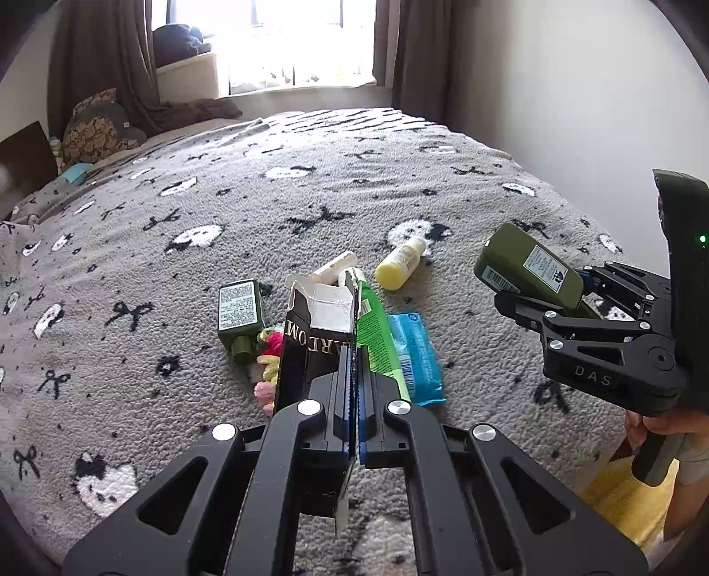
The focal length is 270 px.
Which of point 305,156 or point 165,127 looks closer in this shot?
point 305,156

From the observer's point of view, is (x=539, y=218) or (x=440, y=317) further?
(x=539, y=218)

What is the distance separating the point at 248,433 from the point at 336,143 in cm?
68.1

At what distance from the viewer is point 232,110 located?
1.171 m

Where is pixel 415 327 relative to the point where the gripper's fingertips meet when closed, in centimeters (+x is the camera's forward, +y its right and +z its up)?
(9.6, 5.1, -0.1)

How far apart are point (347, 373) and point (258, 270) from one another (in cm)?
22.8

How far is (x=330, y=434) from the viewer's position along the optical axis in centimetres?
7.1

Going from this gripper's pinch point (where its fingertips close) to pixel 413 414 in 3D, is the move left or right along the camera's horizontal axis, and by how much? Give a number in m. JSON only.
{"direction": "right", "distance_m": 0.017}

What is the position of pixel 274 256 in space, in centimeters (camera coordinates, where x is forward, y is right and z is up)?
(31.1, -9.6, 3.3)

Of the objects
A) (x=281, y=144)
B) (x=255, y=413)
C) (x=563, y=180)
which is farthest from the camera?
(x=563, y=180)

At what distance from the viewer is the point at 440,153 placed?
597 mm

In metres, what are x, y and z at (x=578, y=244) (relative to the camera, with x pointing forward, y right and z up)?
(0.366, 0.399, 0.073)

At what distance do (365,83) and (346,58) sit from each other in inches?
26.21

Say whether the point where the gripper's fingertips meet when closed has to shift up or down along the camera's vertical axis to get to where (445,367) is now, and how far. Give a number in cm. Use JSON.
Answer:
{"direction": "down", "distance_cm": 3.5}

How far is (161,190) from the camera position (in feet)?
1.565

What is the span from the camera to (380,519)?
0.126 m

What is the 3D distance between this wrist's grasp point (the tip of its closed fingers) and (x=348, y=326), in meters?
0.017

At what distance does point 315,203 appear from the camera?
402 mm

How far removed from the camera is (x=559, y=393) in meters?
0.183

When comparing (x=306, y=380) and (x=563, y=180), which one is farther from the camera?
(x=563, y=180)

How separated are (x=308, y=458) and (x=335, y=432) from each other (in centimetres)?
1.2

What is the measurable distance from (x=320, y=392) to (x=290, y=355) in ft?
0.140

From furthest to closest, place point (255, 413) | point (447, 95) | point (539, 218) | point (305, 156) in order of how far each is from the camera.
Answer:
1. point (447, 95)
2. point (305, 156)
3. point (539, 218)
4. point (255, 413)

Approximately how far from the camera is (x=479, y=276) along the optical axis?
17.5cm

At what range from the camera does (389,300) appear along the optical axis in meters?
0.269

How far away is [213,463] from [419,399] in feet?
0.531

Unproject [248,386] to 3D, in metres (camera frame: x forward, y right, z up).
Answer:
(0.196, -0.086, -0.081)
